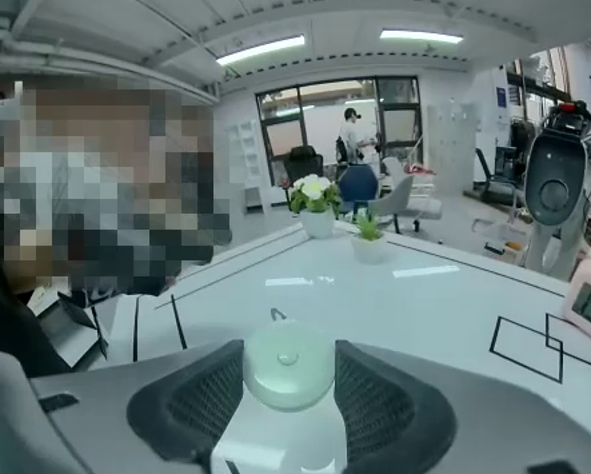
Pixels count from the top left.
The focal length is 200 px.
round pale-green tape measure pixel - (288, 367)
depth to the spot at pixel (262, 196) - 412 cm.
